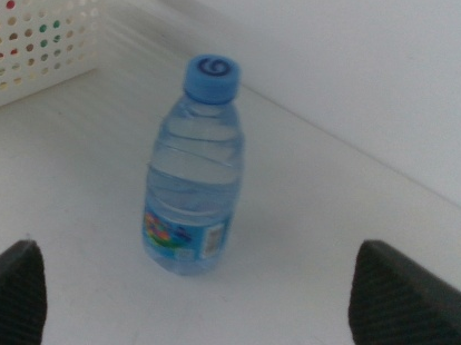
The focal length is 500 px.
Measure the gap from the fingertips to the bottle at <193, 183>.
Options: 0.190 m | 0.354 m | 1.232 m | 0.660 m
0.190 m
